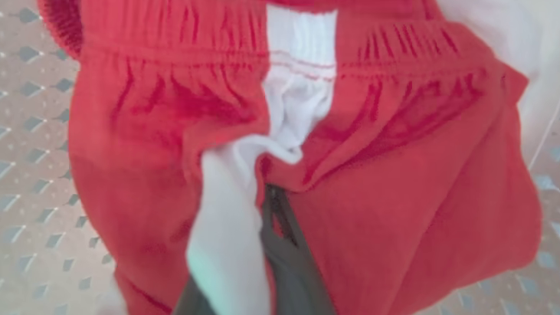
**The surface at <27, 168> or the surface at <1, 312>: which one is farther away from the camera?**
The surface at <27, 168>

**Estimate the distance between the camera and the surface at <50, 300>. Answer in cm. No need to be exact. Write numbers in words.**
Thirteen centimetres

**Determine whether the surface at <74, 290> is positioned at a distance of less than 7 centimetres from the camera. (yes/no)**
No

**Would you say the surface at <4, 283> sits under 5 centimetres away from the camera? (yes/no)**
No

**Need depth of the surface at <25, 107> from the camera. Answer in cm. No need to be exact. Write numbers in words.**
Thirteen centimetres

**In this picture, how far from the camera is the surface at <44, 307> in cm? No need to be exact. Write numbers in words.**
Thirteen centimetres

